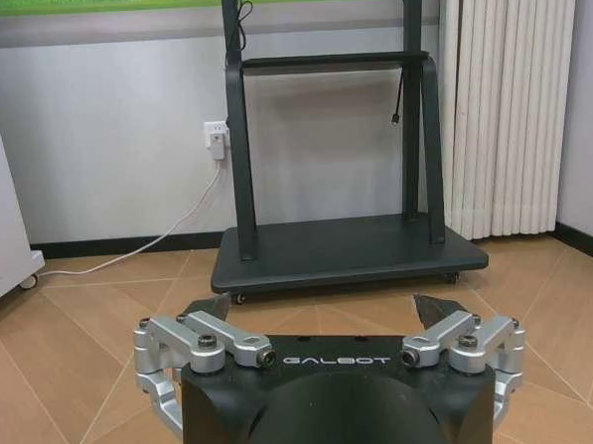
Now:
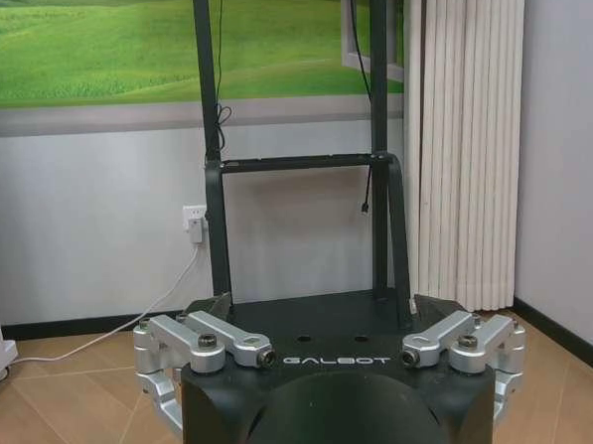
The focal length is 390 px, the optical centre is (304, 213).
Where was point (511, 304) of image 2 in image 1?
[552, 228]
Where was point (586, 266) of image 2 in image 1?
out of view
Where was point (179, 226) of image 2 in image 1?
[200, 144]
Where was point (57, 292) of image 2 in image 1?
[81, 211]
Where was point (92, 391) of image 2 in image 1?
[116, 297]
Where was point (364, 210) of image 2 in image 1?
[394, 120]
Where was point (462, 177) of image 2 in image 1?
[504, 84]
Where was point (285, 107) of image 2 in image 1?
[310, 12]
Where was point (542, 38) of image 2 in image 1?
out of view
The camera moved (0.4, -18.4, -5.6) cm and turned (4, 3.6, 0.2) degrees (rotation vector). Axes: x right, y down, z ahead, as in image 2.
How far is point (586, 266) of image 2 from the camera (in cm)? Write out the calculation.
In image 1: out of view, so can't triangulate
Estimated depth ~ 107.7 cm
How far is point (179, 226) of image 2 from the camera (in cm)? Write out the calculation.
In image 1: (200, 144)
Lens distortion: small
With the camera's turn undone = (200, 144) rotated by (-4, -3.6, -0.2) degrees = (174, 171)
Parallax in y = 171 - 226 = -55 px
Pixels from centre = 171 - 213 = -42 px
Depth = (focal length * move down - pixels from centre * move ahead) / parallax = (390 * (-18.4) - (-42) * (-5.6)) / (-55) = (-7176 - 235.2) / (-55) = -7411.2 / (-55) = 134.7 cm
